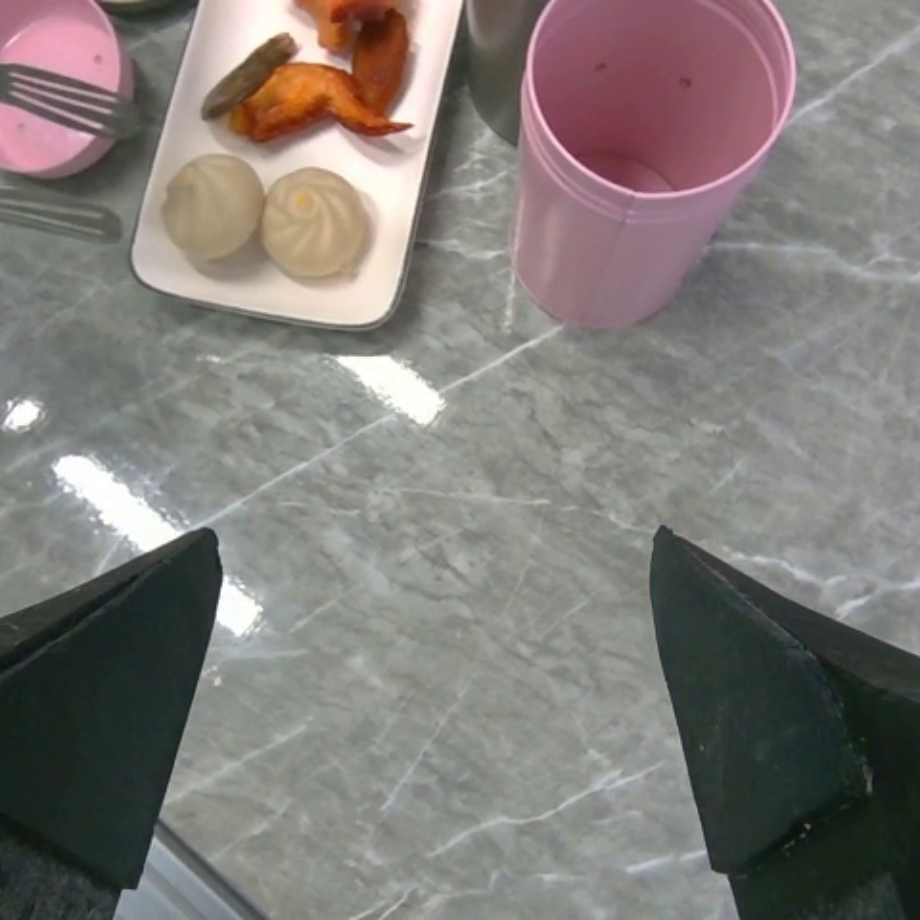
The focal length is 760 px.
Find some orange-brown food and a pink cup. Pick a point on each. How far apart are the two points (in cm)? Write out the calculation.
Orange-brown food: at (380, 52), depth ~ 43.5 cm
Pink cup: at (654, 100), depth ~ 38.2 cm
Gap across the image ~ 15.5 cm
Depth gap = 43.5 - 38.2 = 5.3 cm
Distance = sqrt(gap across the image**2 + depth gap**2) = sqrt(15.5**2 + 5.3**2) = 16.4 cm
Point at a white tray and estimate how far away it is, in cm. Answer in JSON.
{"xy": [386, 167], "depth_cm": 43.9}
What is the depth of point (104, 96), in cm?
44.8
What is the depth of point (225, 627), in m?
0.42
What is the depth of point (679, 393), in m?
0.43
